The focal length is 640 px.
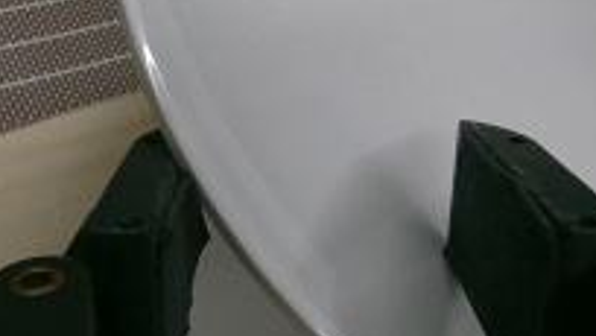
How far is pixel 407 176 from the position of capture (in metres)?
0.101

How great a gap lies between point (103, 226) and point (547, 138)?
9.7cm

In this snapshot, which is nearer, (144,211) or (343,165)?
(144,211)

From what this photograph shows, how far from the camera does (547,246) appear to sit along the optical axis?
7.2 cm

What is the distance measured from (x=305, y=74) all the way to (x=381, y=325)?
3.9cm

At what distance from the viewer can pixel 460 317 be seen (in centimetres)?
9.3

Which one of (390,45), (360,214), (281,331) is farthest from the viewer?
(281,331)

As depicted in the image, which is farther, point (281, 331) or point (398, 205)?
point (281, 331)

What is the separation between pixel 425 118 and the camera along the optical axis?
112mm

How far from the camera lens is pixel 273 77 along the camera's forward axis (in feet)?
0.312

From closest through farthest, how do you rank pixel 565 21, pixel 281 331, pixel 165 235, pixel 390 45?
pixel 165 235 → pixel 390 45 → pixel 565 21 → pixel 281 331

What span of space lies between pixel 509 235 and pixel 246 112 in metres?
0.039

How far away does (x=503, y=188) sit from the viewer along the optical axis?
0.082 meters

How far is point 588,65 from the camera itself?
156 mm

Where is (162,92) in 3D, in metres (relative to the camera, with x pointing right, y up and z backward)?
(-0.018, 0.010, -0.082)

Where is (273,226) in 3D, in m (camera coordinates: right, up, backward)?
(-0.004, -0.008, -0.088)

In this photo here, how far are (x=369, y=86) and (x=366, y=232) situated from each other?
2.6 cm

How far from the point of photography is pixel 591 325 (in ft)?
0.242

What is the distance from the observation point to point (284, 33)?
99 mm

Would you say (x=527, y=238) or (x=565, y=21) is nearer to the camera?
(x=527, y=238)

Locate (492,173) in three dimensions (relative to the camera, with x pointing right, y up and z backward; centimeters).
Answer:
(2.6, -0.1, -8.4)

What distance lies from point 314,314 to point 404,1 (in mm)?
69
